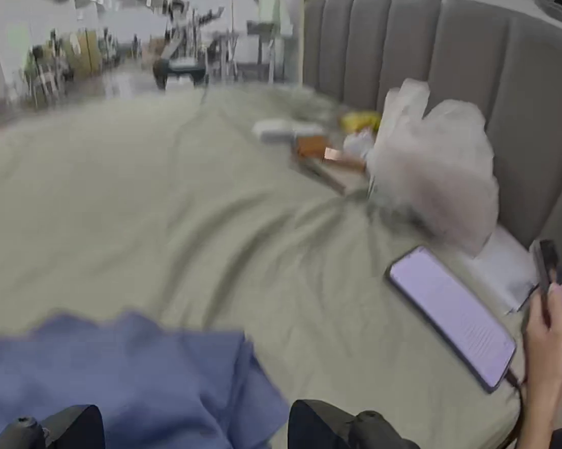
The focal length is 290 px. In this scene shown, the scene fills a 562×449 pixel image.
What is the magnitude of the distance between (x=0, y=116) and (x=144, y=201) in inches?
248.72

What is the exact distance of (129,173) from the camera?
1.316 feet

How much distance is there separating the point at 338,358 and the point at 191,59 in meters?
4.282

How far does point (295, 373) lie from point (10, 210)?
0.456 m

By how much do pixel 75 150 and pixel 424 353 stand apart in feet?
2.142

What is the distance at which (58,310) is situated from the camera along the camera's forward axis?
19.6 centimetres

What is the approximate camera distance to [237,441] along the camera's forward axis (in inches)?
5.37

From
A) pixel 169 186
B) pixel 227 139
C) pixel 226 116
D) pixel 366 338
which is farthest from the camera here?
pixel 226 116

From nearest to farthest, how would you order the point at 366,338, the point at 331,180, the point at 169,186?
the point at 366,338
the point at 169,186
the point at 331,180

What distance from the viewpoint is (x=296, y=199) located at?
381 mm

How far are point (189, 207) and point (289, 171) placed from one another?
0.173 metres

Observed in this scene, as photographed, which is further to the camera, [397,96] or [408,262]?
[397,96]

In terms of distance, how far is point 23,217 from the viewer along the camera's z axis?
11.54 inches

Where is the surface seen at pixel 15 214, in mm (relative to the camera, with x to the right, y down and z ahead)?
(-375, -34, 296)

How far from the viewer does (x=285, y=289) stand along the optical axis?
0.259 meters

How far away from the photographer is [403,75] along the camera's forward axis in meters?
0.581

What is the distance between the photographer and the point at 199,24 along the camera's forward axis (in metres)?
3.319

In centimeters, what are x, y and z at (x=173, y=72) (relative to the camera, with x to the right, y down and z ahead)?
(-126.8, -207.0, 335.8)

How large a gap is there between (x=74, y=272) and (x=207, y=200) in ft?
0.594

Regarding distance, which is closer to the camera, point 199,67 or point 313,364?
point 313,364

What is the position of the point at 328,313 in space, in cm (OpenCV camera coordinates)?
(4.4, 7.6, 24.7)

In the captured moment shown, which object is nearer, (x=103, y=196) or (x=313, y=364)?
(x=313, y=364)

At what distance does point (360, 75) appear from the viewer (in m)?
0.728
